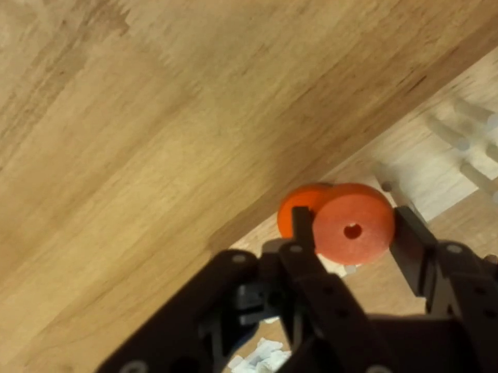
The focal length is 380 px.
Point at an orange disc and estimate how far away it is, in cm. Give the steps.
Location: (353, 223)
Endpoints: (353, 183), (353, 264)
Apparent size = 264 − 183 = 81 px
Physical size ≈ 3.5 cm
Distance from the camera = focal length × physical size / apparent size = 380 × 3.5 / 81 = 16.4 cm
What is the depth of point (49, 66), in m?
0.192
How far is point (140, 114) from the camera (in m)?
0.198
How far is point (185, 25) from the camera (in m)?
0.182
